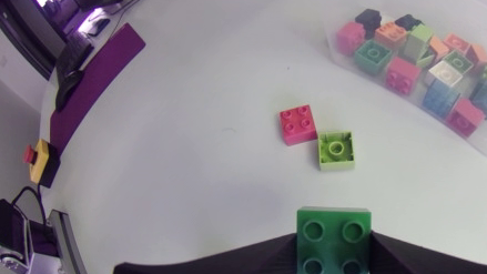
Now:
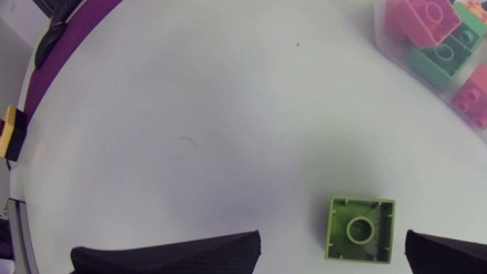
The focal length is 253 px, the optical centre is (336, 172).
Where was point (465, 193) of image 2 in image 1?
[400, 130]
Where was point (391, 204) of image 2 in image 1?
[350, 133]
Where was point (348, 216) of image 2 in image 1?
[329, 143]
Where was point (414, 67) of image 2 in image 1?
[358, 68]
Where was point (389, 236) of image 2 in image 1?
[351, 148]
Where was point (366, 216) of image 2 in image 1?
[338, 141]
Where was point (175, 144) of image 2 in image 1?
[222, 132]
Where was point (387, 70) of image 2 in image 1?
[344, 73]
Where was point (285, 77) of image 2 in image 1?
[285, 86]
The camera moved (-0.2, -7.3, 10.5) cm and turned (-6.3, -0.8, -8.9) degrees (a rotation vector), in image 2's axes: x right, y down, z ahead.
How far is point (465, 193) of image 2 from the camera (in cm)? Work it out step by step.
Match in image 1: (400, 130)
Lens distortion: too large to triangulate
Estimated depth ≈ 14.3 cm
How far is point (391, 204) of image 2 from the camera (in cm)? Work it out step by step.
Match in image 1: (350, 133)
Lens distortion: small
Without the rotation = (350, 133) rotated by (6.3, 0.8, 8.9) degrees = (362, 107)
Parallax in y = 107 - 204 = -97 px
Pixels from centre = 107 - 172 = -65 px
Depth = (focal length × move down - pixels from centre × move ahead) / parallax = (253 × (-7.3) - (-65) × 10.5) / (-97) = (-1846.9 - (-682.5)) / (-97) = -1164.4 / (-97) = 12.0 cm
